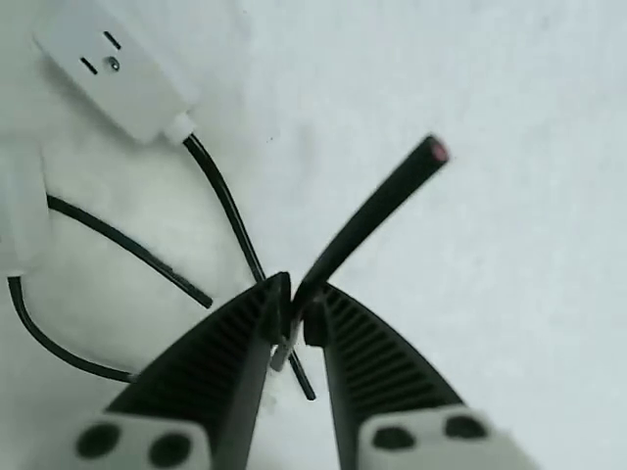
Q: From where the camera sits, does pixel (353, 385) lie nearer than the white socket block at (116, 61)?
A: yes
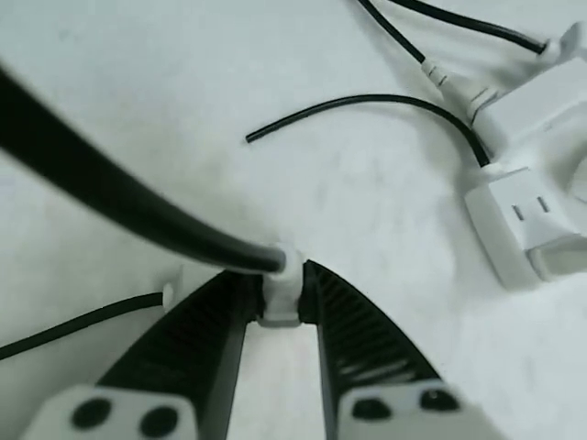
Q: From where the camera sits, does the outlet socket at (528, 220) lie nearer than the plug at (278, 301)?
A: no
